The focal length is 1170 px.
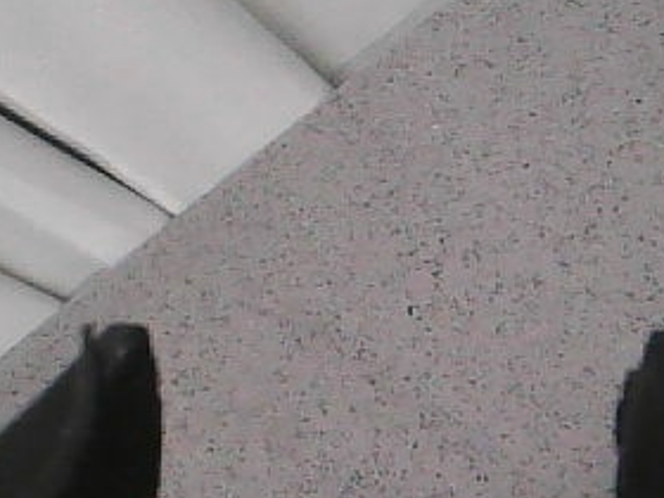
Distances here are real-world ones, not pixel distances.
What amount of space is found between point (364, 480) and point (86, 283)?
0.204 m

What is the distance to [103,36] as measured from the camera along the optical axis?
500 mm

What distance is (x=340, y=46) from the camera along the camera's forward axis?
592mm

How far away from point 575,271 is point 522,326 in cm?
3.1

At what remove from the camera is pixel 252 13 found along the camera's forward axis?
0.557 meters

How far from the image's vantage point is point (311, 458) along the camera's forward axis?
0.509 meters

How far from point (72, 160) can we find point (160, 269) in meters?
0.075

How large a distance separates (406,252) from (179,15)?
5.77 inches

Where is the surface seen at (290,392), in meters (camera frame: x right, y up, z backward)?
(-0.018, -0.062, -0.529)

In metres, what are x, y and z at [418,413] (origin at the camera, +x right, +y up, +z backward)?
(0.036, -0.066, -0.491)

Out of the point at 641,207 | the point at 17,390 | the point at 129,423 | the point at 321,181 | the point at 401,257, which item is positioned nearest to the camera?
the point at 129,423

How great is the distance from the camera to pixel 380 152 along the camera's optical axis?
1.835 feet

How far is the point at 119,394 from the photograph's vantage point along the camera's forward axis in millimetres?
100

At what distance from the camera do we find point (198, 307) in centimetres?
57.6

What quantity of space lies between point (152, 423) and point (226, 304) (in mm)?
455

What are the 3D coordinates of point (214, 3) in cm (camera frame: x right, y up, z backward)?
(-5.4, 11.1, -52.7)

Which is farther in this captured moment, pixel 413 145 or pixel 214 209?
pixel 214 209

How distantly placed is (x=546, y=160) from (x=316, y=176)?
12.0cm

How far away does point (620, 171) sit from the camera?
48.9 centimetres

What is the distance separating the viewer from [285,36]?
1.891ft

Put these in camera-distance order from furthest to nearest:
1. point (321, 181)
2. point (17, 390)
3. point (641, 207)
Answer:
point (17, 390) → point (321, 181) → point (641, 207)

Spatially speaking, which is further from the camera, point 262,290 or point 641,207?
point 262,290

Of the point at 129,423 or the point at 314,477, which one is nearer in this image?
the point at 129,423
